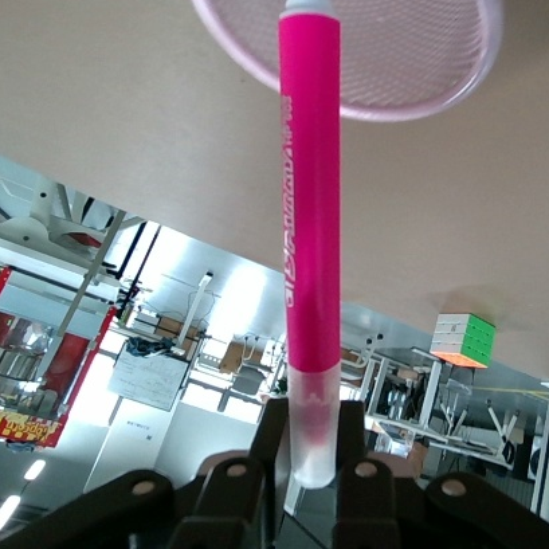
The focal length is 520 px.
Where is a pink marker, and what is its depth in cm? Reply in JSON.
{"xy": [308, 22], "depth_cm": 11.3}
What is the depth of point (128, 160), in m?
0.569
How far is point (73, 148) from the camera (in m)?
0.584
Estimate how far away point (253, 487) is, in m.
0.112
